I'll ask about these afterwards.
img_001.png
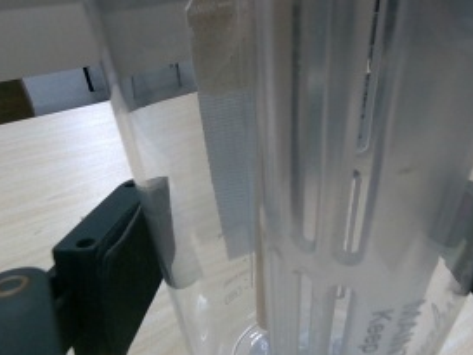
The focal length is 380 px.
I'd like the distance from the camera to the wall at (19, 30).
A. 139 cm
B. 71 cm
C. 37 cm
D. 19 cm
A

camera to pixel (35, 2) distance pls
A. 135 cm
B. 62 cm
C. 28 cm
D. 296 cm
A

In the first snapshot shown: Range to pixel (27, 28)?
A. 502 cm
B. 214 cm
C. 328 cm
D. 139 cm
D

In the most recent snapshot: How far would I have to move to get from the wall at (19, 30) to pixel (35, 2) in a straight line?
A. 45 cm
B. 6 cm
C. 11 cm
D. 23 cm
C

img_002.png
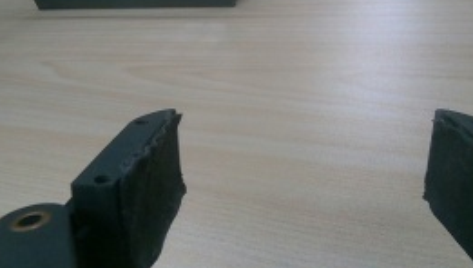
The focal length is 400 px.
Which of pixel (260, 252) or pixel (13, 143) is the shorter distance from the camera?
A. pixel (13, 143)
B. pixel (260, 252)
B

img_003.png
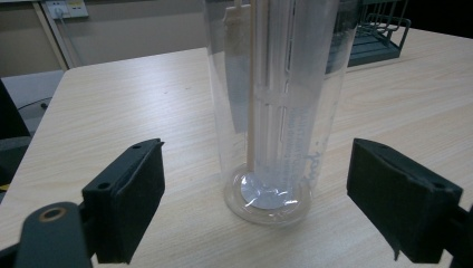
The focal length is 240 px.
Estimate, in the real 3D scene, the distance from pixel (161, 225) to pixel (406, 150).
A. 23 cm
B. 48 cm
A

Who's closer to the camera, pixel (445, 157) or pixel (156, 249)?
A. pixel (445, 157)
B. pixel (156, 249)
B

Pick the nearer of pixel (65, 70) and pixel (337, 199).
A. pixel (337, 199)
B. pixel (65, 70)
A

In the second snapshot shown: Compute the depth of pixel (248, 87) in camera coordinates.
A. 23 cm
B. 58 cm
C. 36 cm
A

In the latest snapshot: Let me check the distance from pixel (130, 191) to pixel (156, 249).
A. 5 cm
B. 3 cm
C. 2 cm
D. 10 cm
D

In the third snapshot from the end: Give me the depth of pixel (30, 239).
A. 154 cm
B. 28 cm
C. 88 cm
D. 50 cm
B

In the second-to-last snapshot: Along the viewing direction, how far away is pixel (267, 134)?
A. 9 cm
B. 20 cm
B

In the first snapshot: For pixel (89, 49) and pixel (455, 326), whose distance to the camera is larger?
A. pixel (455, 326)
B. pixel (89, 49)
B

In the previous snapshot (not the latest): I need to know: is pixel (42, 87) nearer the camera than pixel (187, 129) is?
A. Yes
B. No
B

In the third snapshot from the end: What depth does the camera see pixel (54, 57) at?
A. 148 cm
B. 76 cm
A

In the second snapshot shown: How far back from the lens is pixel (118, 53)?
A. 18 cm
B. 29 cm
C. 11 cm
B

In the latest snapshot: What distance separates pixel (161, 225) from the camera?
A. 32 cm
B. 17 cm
B

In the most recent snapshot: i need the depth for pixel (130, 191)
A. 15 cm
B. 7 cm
B

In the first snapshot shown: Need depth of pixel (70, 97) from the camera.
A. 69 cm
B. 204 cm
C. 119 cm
B

